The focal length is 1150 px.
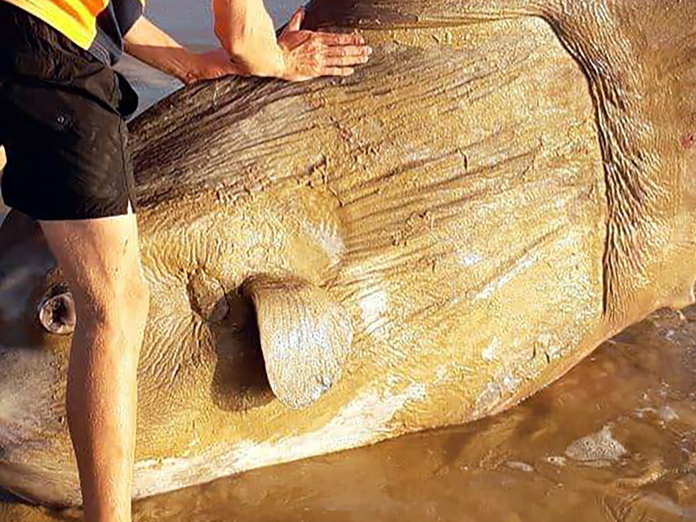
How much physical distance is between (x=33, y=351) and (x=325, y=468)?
3.58 feet

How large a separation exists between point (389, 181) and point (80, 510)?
4.94 feet

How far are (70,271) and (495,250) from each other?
1.58 metres

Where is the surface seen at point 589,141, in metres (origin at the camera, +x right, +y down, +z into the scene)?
(0.90, -0.45, 4.30)

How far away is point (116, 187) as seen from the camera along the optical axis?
321cm

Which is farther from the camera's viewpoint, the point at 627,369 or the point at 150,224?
the point at 627,369

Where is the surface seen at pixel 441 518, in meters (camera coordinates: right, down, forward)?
(0.31, 0.85, 3.80)

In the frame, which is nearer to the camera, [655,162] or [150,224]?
[150,224]

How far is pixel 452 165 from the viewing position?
4.03 m

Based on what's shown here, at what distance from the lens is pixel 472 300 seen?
4.05m

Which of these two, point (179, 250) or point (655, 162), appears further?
point (655, 162)

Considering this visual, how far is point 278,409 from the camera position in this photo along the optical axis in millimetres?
3787

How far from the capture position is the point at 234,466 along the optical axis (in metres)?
3.85

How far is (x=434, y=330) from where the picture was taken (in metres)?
4.00

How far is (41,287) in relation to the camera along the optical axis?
352cm

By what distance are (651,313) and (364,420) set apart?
5.31 feet

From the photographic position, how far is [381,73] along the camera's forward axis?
4.01 meters

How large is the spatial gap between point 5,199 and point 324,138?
111 cm

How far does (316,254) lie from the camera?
12.5ft

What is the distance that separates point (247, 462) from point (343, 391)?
1.32ft

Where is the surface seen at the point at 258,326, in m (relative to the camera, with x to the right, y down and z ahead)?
(-0.28, 0.21, 3.56)
